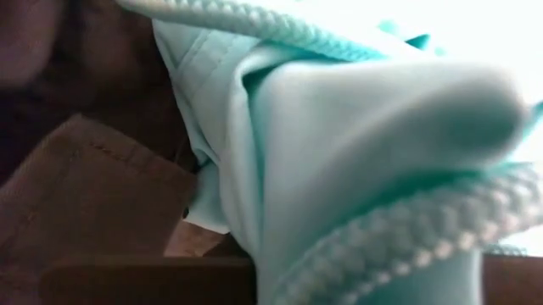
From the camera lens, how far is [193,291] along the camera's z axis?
3.6cm

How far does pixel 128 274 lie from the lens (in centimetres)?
3.5
